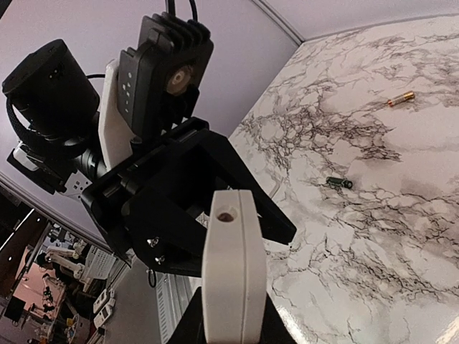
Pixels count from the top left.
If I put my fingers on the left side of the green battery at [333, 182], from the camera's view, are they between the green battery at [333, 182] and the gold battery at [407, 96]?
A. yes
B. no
B
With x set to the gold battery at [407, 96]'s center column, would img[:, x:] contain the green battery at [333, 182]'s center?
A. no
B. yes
A
